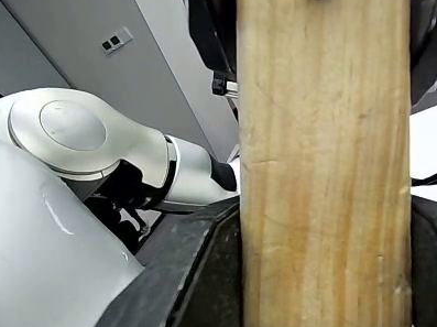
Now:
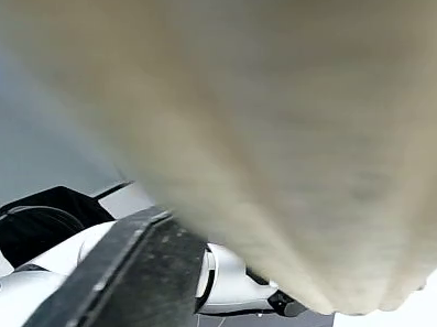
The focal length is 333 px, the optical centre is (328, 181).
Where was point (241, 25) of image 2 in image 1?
out of view
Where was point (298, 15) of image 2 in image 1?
out of view
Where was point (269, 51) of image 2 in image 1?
out of view
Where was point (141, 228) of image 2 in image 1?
on the gripper
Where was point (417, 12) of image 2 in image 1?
out of view
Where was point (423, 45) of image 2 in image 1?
out of view
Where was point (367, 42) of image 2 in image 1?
out of view
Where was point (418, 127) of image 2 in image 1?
out of view
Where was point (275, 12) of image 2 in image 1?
out of view
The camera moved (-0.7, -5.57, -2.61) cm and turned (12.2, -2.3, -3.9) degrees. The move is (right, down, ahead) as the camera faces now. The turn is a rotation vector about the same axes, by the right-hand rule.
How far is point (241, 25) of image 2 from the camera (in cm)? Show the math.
Same point in image 1: out of view, so can't triangulate
Depth ≈ 7.0 cm
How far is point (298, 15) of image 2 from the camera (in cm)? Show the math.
Same point in image 1: out of view, so can't triangulate
Depth ≈ 6.9 cm
